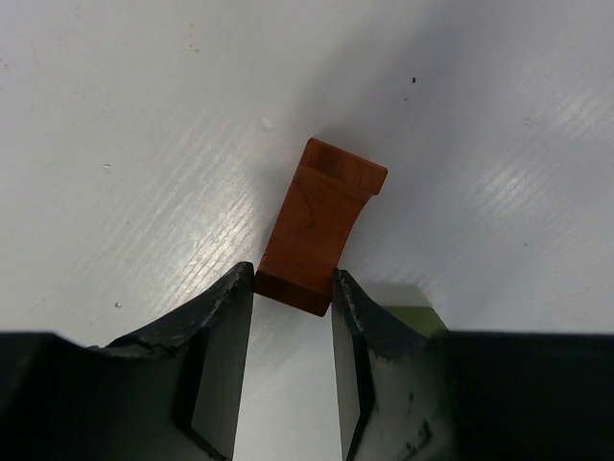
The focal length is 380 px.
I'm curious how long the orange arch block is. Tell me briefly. 6.3 centimeters, roughly.
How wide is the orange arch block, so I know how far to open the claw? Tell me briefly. Around 2.9 centimeters, I'd say.
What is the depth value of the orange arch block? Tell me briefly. About 14.6 centimeters from the camera.
